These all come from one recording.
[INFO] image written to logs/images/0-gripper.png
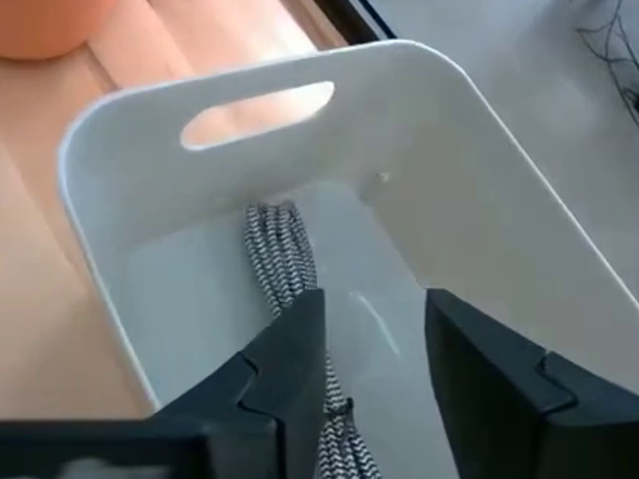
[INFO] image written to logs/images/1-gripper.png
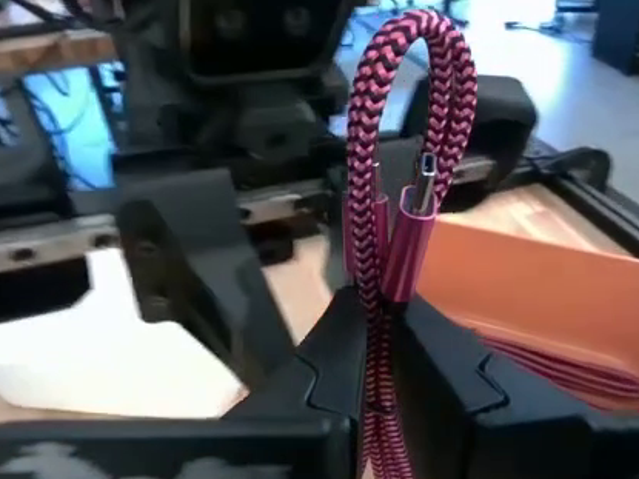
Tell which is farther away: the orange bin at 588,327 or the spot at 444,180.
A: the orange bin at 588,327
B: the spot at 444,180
A
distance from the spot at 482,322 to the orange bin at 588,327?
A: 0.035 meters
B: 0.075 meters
B
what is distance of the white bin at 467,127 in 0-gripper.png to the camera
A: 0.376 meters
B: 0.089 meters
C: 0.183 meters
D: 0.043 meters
C
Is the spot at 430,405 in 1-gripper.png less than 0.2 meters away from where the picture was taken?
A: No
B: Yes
B
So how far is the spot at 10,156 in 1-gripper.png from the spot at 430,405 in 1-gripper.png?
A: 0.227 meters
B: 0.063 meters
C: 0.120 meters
C
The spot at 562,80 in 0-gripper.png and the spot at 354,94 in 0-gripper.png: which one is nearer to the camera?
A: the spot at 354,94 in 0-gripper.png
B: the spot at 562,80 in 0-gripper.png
A
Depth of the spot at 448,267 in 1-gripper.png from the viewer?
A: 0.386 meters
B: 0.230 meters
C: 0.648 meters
A
